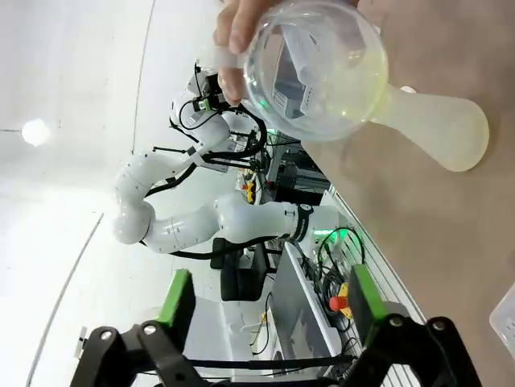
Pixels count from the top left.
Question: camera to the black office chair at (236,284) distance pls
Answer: Estimated at 237.6 centimetres.

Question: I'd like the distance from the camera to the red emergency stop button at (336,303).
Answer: I'd say 69.8 centimetres.

